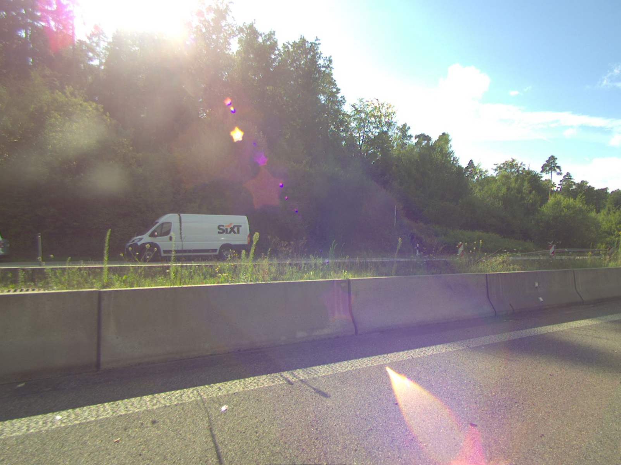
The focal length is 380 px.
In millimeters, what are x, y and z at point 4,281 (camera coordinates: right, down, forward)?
(-4166, 644, 5229)

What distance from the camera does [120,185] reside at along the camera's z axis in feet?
81.0

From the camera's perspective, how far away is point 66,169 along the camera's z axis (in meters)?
23.6

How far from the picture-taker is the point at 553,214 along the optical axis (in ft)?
162

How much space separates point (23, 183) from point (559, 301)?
81.1 ft

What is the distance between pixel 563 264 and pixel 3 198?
25927 millimetres

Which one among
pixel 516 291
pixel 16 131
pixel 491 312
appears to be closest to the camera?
pixel 491 312

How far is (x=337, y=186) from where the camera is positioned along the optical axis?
3340 cm

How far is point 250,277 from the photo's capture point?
19.8 feet

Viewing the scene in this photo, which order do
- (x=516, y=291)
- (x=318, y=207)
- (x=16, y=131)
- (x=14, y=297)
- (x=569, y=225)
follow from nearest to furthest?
1. (x=14, y=297)
2. (x=516, y=291)
3. (x=16, y=131)
4. (x=318, y=207)
5. (x=569, y=225)

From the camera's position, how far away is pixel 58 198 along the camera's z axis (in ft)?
72.0

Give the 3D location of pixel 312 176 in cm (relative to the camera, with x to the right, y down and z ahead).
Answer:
(18, -465, 3320)

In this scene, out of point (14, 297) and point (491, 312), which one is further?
point (491, 312)

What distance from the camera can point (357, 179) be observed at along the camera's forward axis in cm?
3686

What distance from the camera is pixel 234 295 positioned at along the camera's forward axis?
17.0ft

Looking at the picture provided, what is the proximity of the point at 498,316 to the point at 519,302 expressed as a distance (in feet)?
3.35

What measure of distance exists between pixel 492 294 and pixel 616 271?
19.7 feet

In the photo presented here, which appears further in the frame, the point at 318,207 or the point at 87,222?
the point at 318,207

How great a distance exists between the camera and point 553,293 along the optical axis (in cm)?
913

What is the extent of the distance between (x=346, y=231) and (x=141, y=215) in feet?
54.5

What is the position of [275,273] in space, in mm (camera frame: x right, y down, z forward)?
(-583, 664, 6427)

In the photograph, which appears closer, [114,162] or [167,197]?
[114,162]

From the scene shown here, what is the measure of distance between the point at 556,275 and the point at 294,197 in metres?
23.3
